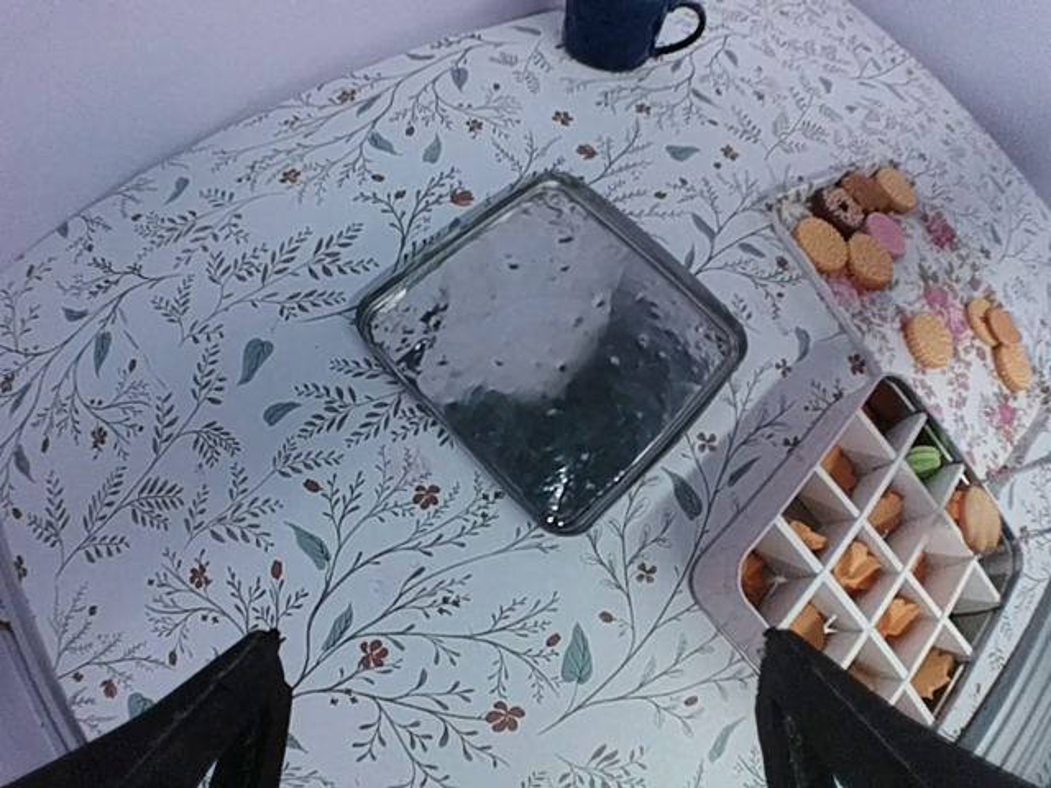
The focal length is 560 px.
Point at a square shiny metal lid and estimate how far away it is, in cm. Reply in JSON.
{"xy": [560, 343], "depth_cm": 33.1}
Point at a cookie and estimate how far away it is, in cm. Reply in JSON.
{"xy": [928, 340], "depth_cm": 35.6}
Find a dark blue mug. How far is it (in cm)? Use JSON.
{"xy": [611, 33], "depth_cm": 39.4}
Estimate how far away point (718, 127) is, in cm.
42.7
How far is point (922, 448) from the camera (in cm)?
28.7
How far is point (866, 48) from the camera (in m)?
0.540
